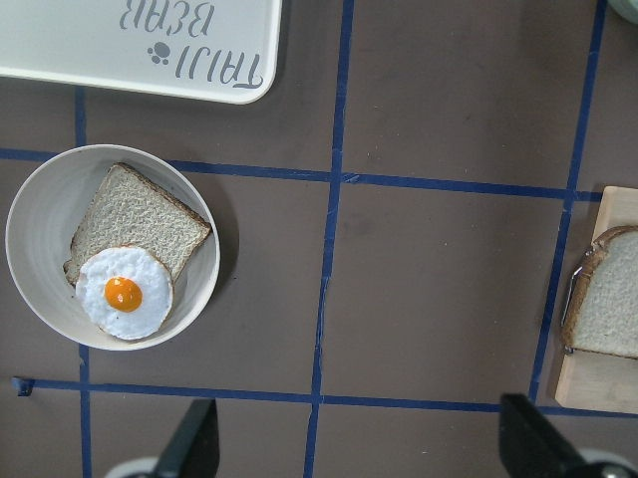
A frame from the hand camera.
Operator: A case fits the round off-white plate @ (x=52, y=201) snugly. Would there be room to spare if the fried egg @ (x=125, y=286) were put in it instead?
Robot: yes
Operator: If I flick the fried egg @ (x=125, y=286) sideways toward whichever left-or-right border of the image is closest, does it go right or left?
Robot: left
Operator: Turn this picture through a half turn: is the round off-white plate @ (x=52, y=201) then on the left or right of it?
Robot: right
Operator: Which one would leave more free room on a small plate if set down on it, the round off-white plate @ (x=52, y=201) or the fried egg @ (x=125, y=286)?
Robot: the fried egg
